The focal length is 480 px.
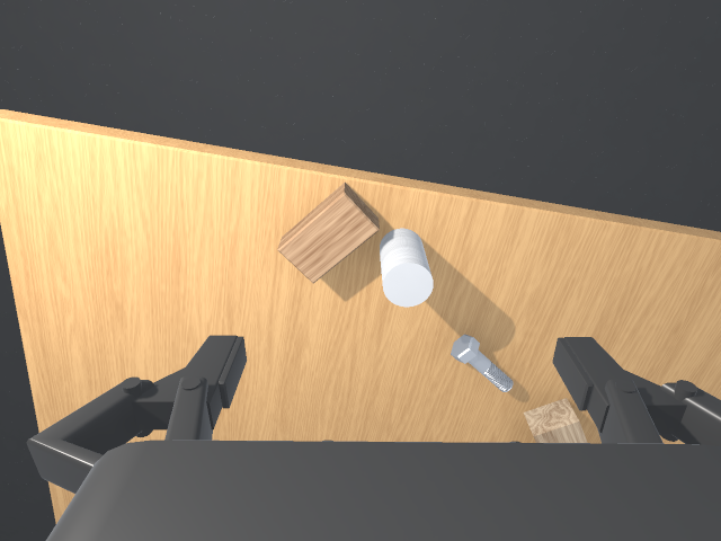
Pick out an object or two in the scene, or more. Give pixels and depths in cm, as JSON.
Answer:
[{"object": "cylinder", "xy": [404, 268], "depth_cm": 36.3}, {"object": "block", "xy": [329, 233], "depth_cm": 39.0}, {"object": "bolt", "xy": [480, 361], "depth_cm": 46.4}]

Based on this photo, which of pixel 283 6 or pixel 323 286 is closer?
pixel 323 286

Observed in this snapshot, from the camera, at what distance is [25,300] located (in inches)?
17.82

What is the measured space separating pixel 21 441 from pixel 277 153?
1287 mm

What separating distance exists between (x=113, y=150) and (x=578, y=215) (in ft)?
1.295

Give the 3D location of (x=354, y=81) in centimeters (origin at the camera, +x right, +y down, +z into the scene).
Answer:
(-1.4, -41.1, 104.4)

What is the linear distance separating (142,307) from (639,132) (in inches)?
44.00

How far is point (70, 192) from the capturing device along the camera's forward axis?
0.404 meters

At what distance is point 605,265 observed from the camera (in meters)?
0.438

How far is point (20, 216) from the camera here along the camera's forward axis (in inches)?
16.30

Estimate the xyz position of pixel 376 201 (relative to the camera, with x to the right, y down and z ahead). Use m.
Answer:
(0.014, -0.059, 0.409)

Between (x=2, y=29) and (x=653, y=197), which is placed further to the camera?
(x=653, y=197)

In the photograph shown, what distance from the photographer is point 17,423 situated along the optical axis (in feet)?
4.935

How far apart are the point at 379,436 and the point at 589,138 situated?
0.904 m

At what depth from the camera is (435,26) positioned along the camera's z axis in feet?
3.264

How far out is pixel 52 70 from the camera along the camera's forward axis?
103.1 centimetres

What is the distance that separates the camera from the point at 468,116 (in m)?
1.079

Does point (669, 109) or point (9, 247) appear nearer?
point (9, 247)
